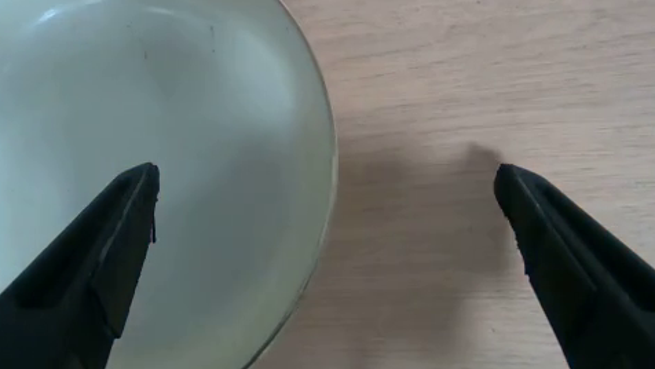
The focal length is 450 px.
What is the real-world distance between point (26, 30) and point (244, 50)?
0.257ft

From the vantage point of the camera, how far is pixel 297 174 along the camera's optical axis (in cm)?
14.0

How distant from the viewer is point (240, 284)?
0.144 m

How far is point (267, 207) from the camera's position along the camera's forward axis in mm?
145

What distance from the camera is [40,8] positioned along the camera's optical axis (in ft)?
0.486

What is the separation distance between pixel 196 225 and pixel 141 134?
0.121 ft

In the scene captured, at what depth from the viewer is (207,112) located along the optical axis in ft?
0.489

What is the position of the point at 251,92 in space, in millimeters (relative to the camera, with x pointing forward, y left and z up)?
(146, 25, 30)

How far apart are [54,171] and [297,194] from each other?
3.51 inches

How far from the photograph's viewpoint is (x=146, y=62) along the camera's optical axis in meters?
0.151

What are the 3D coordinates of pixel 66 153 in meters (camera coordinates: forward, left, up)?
(0.153, 0.092, 0.011)

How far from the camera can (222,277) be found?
14.6cm

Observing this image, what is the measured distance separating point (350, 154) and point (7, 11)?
12.5 cm

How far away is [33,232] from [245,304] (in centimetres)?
8.2

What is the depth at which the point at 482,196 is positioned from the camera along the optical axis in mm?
140

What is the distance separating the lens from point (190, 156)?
150 mm

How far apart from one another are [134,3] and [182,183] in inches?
2.49

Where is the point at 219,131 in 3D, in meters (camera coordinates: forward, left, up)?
(0.149, 0.036, 0.018)
